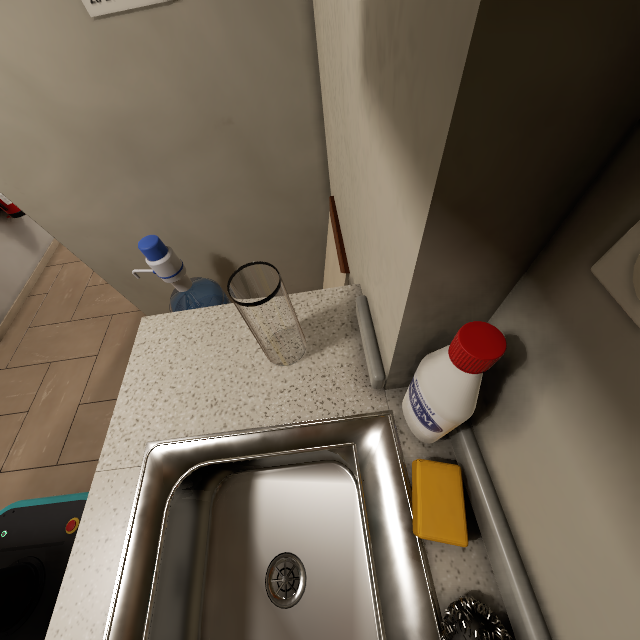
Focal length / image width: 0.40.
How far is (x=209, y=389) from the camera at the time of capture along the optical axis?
518mm

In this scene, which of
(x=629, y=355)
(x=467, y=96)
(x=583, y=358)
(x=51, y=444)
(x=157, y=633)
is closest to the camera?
(x=467, y=96)

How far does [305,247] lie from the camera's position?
1.430 metres

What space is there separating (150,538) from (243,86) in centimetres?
113.9

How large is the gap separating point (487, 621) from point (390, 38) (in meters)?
0.573

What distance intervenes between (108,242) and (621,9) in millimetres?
1631

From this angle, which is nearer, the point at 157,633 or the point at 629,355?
the point at 629,355

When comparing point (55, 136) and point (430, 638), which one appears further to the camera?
point (55, 136)

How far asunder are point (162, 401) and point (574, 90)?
0.623m

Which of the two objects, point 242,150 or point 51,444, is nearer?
point 242,150

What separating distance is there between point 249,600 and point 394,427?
0.380 meters

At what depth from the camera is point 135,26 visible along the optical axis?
0.732 m

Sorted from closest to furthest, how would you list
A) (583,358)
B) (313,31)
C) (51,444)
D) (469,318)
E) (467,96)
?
(467,96) < (583,358) < (469,318) < (313,31) < (51,444)

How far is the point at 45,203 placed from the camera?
110.4 cm

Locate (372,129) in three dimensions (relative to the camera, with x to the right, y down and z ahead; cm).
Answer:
(5.5, -20.1, 29.1)

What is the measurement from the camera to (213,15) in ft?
2.393

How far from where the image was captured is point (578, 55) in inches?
4.62

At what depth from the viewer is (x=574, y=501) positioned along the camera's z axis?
222 mm

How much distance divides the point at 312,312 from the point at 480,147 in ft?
1.492

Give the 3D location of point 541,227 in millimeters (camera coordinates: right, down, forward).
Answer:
(159, -66, 198)

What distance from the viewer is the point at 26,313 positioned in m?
1.945

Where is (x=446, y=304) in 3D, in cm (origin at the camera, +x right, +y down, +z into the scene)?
(12.4, -1.5, 27.0)

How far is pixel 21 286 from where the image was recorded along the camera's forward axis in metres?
2.014
